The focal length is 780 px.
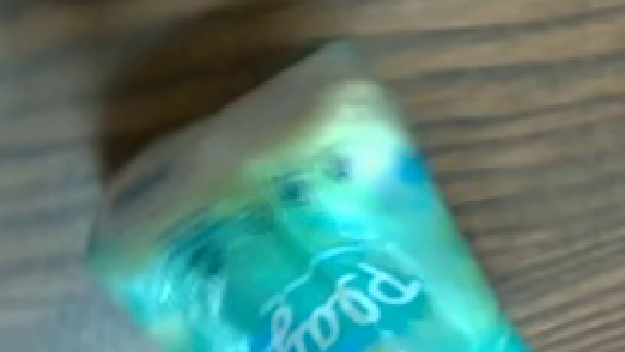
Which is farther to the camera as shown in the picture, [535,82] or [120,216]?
[535,82]

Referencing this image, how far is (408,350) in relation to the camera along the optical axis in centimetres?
11.9

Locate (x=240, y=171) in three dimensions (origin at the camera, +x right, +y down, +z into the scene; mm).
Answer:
(-10, -1, 112)

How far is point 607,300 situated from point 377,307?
7.9cm

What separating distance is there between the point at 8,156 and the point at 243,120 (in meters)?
0.043

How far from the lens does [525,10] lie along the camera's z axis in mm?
139

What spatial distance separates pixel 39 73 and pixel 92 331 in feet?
0.169

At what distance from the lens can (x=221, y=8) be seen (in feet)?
0.421

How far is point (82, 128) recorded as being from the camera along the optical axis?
0.133m

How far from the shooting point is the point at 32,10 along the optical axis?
123 millimetres

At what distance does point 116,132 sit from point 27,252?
0.028 meters

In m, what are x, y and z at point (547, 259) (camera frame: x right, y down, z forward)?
(0.050, 0.018, 0.164)

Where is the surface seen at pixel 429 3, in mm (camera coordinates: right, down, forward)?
(21, -30, 135)

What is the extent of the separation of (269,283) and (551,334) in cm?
8.6

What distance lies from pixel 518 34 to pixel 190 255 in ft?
0.237

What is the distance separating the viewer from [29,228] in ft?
0.456

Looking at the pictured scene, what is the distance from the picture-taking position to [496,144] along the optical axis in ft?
0.490

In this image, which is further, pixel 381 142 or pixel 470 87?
pixel 470 87

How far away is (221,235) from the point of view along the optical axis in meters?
0.112

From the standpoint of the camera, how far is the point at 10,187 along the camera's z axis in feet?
0.443

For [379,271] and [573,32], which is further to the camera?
[573,32]
